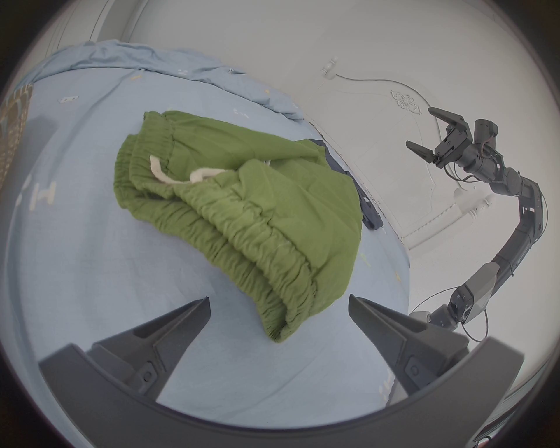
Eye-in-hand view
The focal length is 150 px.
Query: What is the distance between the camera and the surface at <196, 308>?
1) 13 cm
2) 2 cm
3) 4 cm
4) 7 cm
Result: 4) 7 cm
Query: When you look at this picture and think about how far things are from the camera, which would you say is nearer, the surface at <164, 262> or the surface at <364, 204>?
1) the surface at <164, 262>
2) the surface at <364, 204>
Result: 1) the surface at <164, 262>
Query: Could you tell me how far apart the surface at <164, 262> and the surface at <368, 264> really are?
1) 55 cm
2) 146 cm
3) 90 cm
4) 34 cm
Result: 4) 34 cm
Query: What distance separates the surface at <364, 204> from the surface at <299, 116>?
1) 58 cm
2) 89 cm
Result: 1) 58 cm
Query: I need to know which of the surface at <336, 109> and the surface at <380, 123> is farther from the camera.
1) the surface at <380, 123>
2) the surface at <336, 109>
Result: 2) the surface at <336, 109>
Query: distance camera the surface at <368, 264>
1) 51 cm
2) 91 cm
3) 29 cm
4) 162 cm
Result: 3) 29 cm
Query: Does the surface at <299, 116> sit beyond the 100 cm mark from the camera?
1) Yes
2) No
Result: 2) No
